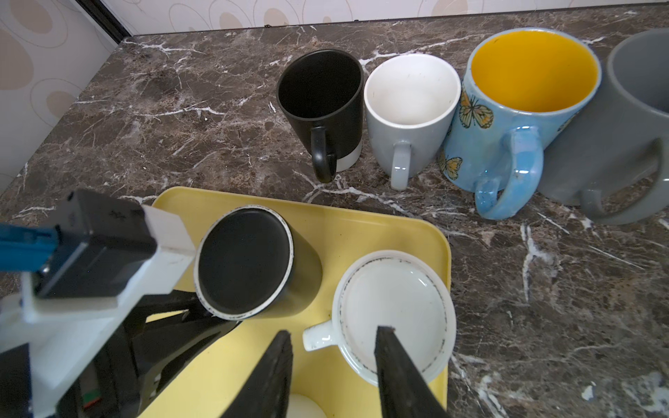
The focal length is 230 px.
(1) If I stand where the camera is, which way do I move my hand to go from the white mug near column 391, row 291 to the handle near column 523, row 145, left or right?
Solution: right
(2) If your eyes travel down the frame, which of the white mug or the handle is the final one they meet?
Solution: the white mug
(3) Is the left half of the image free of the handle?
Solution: yes
